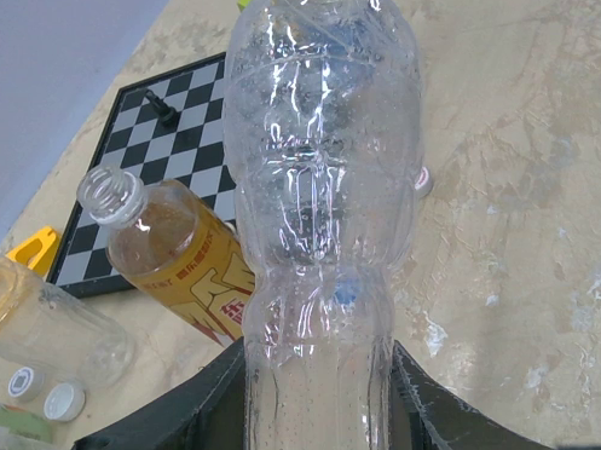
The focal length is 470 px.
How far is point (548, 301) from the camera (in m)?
0.315
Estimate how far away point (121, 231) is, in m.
0.248
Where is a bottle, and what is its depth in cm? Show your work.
Pixel: (169, 246)
Edge pixels: (136, 287), (204, 205)
Apparent span = √((204 − 136)² + (287 − 205)²) = 107 px
Physical span ≈ 6.0 cm
Distance = focal length × physical span / apparent span = 470 × 6.0 / 107 = 26.4 cm
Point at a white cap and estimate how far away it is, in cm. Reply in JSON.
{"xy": [64, 403], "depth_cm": 39.9}
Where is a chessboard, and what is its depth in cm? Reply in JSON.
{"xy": [185, 153], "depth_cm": 50.0}
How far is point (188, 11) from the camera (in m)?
0.715
